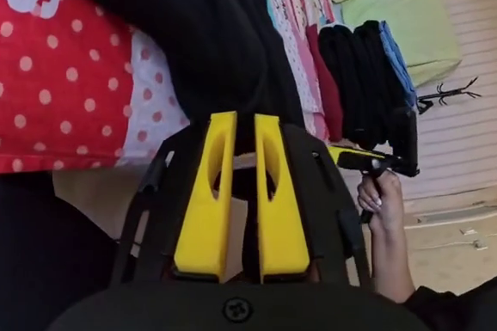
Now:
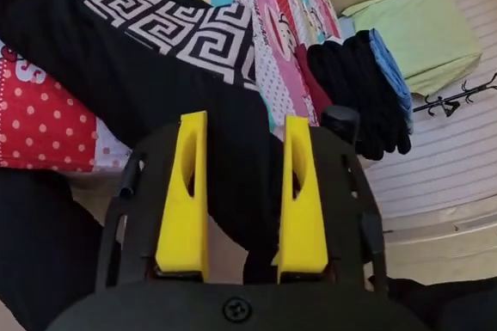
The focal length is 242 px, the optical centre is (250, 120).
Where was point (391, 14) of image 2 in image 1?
[379, 7]
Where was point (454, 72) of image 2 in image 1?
[432, 73]
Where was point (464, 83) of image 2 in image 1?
[440, 85]
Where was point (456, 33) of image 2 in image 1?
[440, 37]
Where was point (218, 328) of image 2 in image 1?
on the gripper
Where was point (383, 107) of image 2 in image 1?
[387, 100]
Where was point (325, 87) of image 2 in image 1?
[333, 72]
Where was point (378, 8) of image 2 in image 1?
out of view
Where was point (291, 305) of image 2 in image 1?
on the gripper
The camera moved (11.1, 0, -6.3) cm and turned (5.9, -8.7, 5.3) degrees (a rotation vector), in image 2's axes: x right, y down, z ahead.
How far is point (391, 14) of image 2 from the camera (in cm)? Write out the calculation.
Same point in image 1: (379, 7)
Lens distortion: too large to triangulate
Estimated depth ≈ 206.2 cm
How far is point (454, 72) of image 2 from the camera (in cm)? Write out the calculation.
Same point in image 1: (432, 73)
Lens distortion: too large to triangulate
Estimated depth ≈ 185.4 cm
